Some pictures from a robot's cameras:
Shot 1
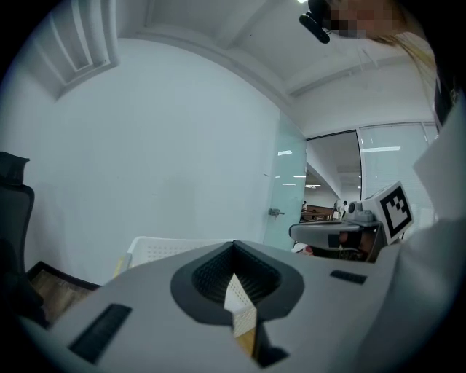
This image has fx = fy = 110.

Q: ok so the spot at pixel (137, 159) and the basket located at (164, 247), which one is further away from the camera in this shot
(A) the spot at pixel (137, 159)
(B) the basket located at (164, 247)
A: (A) the spot at pixel (137, 159)
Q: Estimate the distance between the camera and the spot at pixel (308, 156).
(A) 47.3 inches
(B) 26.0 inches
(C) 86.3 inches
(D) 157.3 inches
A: (C) 86.3 inches
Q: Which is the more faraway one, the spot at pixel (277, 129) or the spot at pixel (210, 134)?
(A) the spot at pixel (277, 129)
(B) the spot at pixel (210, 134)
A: (A) the spot at pixel (277, 129)
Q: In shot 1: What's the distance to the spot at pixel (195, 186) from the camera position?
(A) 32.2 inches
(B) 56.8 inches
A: (A) 32.2 inches
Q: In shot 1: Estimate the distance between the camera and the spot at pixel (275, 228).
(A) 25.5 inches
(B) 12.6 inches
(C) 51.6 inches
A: (C) 51.6 inches
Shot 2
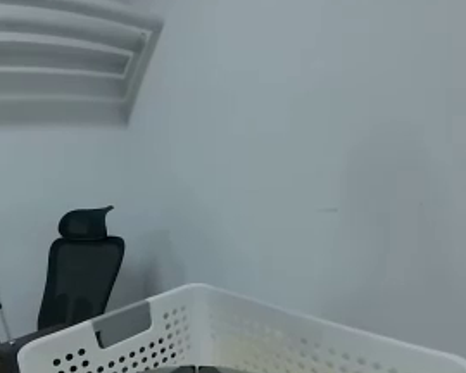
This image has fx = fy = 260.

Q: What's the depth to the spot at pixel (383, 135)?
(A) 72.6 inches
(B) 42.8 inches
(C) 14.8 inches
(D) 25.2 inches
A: (D) 25.2 inches
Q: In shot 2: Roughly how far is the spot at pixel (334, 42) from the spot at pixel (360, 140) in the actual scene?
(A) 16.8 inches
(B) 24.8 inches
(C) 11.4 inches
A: (C) 11.4 inches
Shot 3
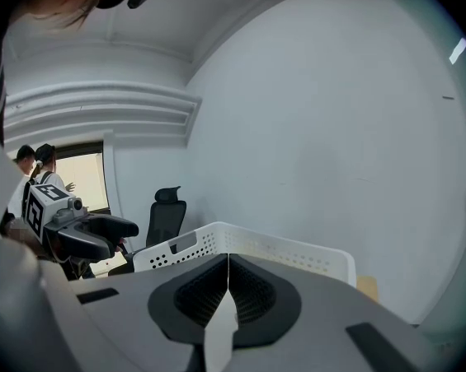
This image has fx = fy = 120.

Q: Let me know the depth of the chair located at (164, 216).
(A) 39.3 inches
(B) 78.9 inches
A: (A) 39.3 inches
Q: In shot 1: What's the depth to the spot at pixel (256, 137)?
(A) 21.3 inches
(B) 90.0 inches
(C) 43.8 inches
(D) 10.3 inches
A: (C) 43.8 inches
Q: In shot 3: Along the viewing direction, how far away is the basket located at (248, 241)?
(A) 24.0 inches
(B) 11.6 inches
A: (B) 11.6 inches
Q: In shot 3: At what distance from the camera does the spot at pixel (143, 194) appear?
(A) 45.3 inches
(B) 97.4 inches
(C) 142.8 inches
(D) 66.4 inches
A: (A) 45.3 inches
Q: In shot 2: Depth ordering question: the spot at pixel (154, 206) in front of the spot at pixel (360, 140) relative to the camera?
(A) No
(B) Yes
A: (A) No
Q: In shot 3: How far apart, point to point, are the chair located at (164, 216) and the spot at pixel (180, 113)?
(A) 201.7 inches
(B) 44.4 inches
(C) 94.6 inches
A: (B) 44.4 inches
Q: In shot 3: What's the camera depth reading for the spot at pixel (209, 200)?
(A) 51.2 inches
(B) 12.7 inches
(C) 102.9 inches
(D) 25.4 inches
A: (A) 51.2 inches
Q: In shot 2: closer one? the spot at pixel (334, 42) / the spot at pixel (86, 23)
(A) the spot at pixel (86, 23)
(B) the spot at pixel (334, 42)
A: (B) the spot at pixel (334, 42)
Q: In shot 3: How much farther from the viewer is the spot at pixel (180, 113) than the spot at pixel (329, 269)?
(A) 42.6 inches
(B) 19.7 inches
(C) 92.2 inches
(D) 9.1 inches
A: (A) 42.6 inches
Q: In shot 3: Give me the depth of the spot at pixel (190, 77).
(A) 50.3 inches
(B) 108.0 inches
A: (A) 50.3 inches
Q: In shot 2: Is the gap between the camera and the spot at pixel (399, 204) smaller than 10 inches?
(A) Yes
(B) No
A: (B) No
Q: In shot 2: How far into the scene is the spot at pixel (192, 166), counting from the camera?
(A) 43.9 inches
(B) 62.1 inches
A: (A) 43.9 inches
